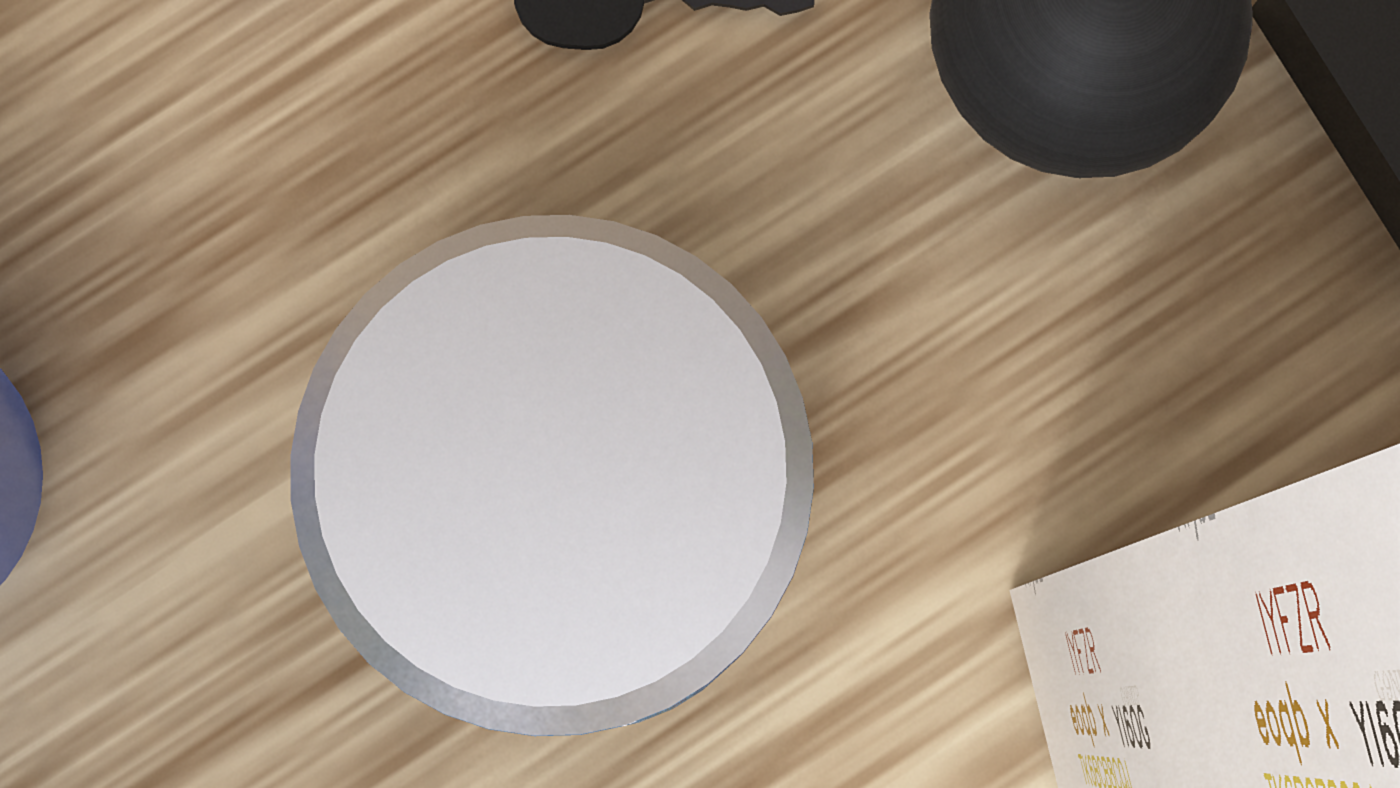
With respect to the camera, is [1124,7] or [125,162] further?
[125,162]

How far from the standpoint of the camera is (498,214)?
45.2 centimetres

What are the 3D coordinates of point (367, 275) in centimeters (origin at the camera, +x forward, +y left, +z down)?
(45.1, 6.2, -2.2)

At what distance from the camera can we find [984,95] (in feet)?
1.366

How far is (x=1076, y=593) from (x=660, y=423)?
7.9cm

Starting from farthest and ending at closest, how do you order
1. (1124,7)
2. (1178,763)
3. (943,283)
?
(943,283) > (1124,7) > (1178,763)

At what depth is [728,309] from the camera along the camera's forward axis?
1.114ft

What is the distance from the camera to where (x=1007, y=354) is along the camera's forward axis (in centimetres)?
45.0

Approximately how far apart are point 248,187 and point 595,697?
0.531 ft

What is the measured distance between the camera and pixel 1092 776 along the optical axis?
0.398 metres

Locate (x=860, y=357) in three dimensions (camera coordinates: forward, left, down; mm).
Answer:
(449, -30, -7)

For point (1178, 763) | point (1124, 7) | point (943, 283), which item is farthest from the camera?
point (943, 283)

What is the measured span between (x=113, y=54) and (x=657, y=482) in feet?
0.582

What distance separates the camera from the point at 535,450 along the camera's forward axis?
336 mm

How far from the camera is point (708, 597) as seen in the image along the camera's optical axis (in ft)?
1.094

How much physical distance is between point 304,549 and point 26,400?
13.2cm

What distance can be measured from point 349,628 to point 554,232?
0.063 meters

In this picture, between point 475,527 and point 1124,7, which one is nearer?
point 475,527

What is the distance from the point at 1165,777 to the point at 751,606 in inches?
2.47

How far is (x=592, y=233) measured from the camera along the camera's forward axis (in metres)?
0.341

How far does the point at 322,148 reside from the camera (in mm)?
454

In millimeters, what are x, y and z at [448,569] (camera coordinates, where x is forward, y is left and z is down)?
(334, 35, 24)
